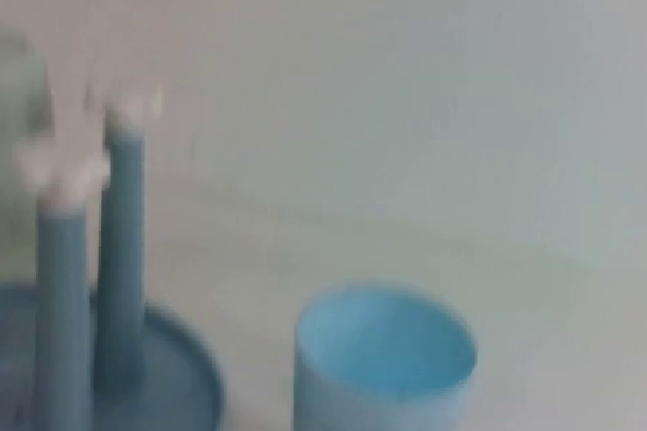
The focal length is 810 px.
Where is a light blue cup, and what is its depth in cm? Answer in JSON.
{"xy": [385, 360], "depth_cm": 38.5}
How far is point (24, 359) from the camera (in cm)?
42.1
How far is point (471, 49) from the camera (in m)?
0.571
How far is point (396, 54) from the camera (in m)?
0.574
